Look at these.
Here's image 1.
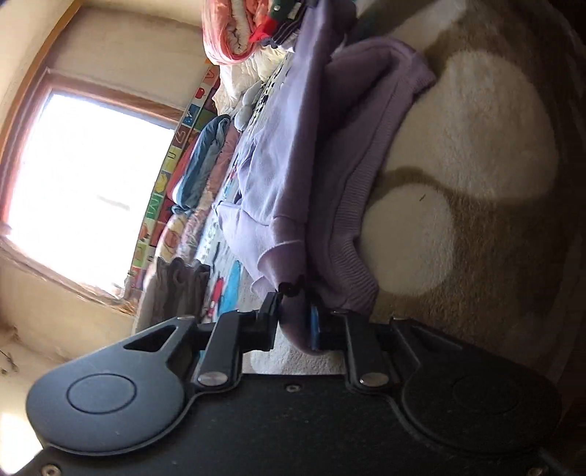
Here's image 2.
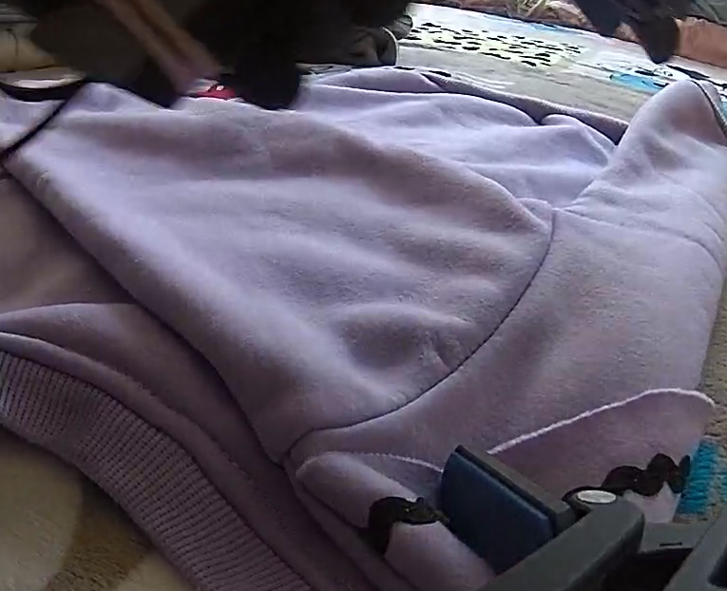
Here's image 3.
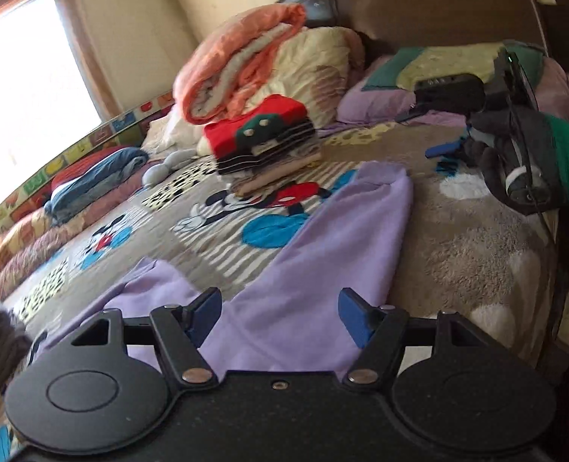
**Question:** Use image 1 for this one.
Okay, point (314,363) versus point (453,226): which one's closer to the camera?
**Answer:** Point (453,226)

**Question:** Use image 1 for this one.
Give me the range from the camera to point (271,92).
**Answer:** 74.8 centimetres

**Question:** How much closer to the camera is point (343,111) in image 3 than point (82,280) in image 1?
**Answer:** 74.9 centimetres

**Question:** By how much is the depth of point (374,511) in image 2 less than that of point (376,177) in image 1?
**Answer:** 2.9 centimetres

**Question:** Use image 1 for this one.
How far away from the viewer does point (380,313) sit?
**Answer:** 11.9 centimetres

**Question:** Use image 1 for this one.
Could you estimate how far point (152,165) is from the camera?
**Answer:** 171.2 centimetres

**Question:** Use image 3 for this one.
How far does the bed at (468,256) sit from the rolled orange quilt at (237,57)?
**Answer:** 88.8 centimetres

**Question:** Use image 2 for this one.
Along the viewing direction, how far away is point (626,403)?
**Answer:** 15.5 centimetres

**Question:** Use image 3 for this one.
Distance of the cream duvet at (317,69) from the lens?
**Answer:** 71.0 centimetres

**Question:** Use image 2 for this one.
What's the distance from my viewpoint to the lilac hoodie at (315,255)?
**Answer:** 19.7 centimetres

